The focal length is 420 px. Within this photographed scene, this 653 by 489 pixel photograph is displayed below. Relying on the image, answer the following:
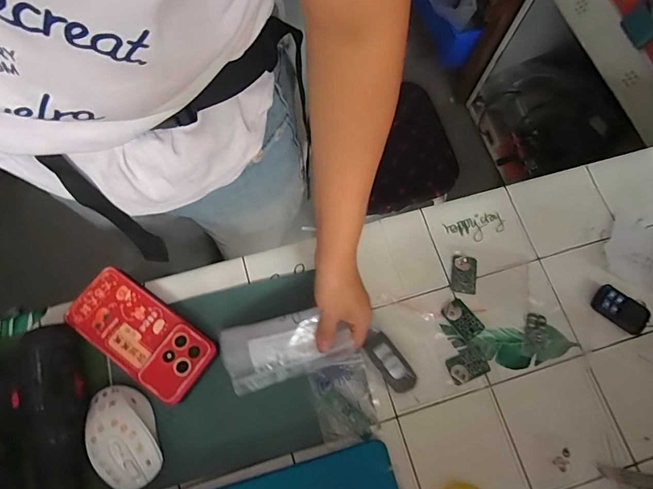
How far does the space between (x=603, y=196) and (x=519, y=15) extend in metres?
0.730

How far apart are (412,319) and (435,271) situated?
0.221 feet

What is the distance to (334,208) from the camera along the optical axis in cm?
36.2

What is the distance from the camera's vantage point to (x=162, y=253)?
1.576ft

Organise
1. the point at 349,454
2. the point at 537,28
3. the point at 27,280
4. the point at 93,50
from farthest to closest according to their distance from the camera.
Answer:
1. the point at 537,28
2. the point at 27,280
3. the point at 349,454
4. the point at 93,50

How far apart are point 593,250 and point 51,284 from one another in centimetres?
127.2

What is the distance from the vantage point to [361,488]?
1.392 feet

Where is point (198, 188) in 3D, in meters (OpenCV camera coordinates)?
(-0.118, -0.052, 0.380)

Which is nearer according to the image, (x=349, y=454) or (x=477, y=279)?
(x=349, y=454)

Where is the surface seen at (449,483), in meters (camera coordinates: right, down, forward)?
(0.129, 0.250, 0.443)

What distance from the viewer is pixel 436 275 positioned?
508 mm

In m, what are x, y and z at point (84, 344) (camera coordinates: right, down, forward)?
(-0.263, 0.108, 0.448)

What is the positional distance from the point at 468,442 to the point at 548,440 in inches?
3.41

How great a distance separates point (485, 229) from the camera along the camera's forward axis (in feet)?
1.733

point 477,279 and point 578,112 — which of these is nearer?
point 477,279

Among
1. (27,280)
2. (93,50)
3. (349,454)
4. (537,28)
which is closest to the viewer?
(93,50)

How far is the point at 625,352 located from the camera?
0.485 meters

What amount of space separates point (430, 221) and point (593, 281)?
206 mm

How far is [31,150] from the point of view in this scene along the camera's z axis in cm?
25.2

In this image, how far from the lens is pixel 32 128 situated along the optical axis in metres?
0.233

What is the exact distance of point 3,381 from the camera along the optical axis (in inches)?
17.36

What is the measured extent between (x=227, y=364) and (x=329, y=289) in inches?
5.70

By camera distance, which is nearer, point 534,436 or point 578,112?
point 534,436
